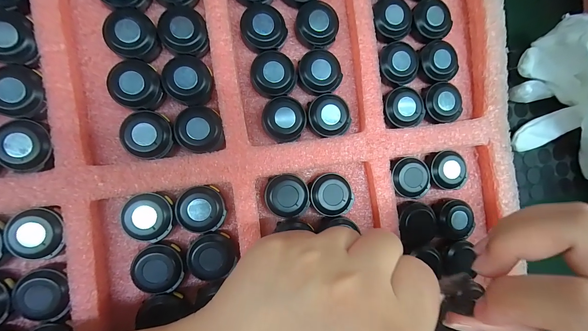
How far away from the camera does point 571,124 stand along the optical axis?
0.21 meters

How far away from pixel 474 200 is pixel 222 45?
21.9 centimetres

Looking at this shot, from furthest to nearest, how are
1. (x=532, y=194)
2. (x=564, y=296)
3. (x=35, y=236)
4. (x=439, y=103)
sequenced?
(x=532, y=194) > (x=439, y=103) > (x=35, y=236) > (x=564, y=296)

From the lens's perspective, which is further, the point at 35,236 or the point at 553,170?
the point at 553,170

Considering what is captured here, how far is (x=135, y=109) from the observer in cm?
15.5

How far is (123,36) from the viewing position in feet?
0.49

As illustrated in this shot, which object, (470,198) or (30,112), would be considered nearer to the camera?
(30,112)

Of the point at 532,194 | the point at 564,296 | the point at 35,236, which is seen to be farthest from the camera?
the point at 532,194

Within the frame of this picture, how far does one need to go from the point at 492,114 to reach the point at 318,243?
17.4 cm

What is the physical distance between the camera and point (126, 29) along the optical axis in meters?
0.15

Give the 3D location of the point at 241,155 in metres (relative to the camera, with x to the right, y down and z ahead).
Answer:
(-0.034, -0.007, 0.163)

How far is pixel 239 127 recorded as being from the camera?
0.532ft

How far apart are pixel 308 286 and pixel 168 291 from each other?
10.5 centimetres

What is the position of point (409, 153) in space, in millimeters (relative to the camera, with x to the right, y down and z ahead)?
(83, -8, 182)

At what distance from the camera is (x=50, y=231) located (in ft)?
0.47

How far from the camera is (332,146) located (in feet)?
0.57

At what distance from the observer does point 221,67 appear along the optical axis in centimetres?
16.0

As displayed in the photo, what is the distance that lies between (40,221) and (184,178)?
0.08 m

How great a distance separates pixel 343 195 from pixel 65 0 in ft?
0.68

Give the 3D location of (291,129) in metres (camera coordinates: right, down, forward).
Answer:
(-0.002, -0.024, 0.168)

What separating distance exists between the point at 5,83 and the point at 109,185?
76 millimetres

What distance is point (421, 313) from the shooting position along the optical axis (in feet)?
0.32

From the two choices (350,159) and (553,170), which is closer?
(350,159)
